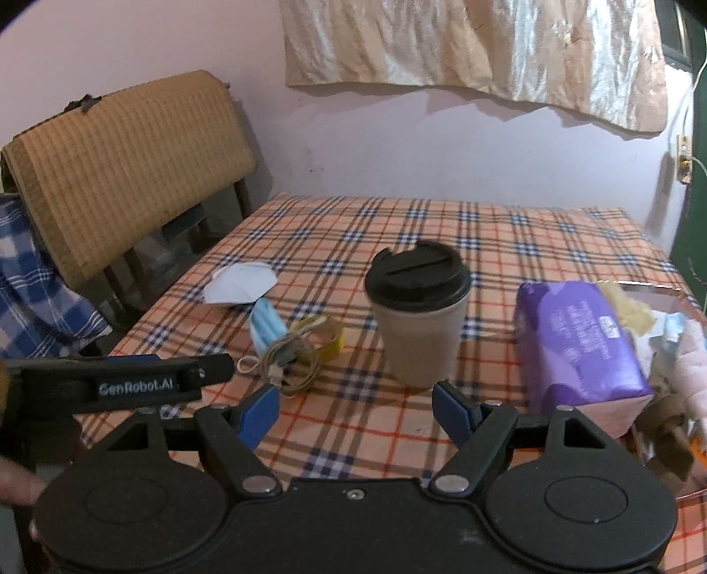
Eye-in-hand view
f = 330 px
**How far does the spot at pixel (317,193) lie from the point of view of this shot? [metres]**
Roughly 1.205 metres from the viewpoint.

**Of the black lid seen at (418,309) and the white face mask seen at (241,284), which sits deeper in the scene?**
My answer is the white face mask.

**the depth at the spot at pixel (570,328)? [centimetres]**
Maybe 23.7 centimetres.

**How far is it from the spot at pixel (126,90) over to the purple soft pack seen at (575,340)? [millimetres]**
roughly 1158 millimetres

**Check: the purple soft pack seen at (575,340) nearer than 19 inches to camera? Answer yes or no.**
Yes.

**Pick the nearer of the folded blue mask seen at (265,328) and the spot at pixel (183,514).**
The spot at pixel (183,514) sits closer.

